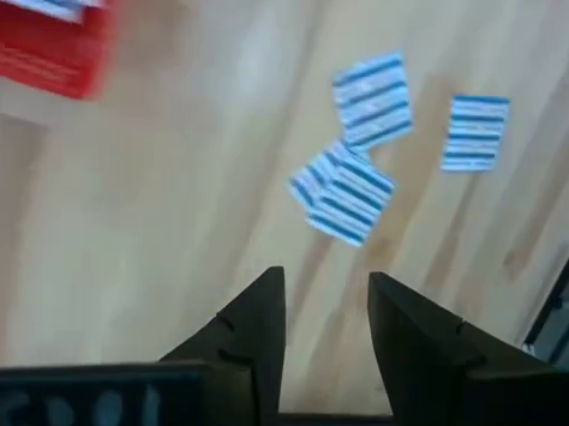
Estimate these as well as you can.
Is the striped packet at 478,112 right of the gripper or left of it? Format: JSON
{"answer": "right"}
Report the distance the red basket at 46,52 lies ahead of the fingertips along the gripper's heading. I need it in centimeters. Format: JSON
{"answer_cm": 13.2}
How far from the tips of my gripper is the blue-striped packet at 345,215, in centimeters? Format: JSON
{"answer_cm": 21.4}
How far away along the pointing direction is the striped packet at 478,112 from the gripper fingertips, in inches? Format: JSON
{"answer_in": 9.8}
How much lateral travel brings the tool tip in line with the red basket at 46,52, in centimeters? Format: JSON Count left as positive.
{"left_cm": 14.7}
